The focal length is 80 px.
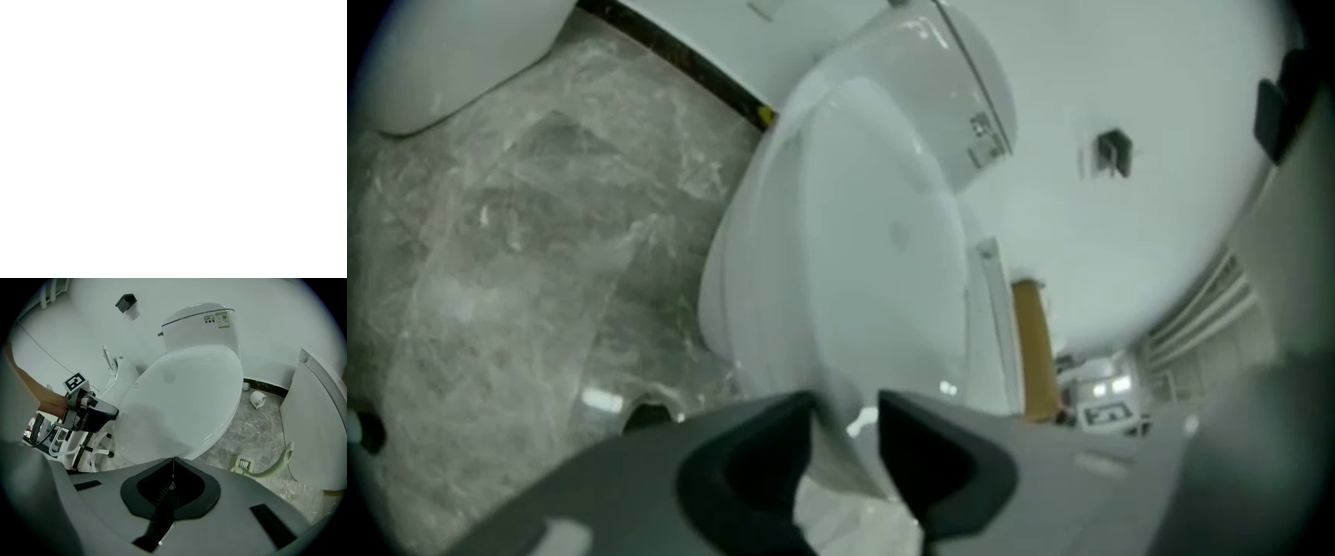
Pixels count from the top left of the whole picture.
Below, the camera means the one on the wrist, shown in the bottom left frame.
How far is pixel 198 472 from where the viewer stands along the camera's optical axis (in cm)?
6.7

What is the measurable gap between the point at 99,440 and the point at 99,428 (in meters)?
0.909

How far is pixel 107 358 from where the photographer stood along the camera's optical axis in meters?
0.696

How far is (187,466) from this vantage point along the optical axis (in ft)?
0.265

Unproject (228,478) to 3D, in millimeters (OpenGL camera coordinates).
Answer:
(48, -52, -55)

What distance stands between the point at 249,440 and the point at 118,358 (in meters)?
1.381

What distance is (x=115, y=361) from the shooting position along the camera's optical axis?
0.677 meters

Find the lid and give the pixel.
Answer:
(184,400)

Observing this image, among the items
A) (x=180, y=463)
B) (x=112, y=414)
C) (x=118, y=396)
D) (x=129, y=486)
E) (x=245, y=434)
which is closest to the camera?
(x=129, y=486)

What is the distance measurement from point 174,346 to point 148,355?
2.257ft

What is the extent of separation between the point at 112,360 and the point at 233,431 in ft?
4.181

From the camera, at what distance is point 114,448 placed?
74.5 centimetres

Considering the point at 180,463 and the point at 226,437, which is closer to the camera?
the point at 180,463

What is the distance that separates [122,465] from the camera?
60.7cm

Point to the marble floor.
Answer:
[255, 436]

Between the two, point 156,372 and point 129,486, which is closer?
point 129,486

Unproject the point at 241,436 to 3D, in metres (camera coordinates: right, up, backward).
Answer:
(0.433, -0.118, -0.440)

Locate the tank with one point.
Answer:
(201, 326)

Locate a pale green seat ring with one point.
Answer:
[278, 466]

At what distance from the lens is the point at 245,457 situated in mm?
310

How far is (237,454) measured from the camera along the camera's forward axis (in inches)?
15.59

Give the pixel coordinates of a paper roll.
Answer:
[258,398]
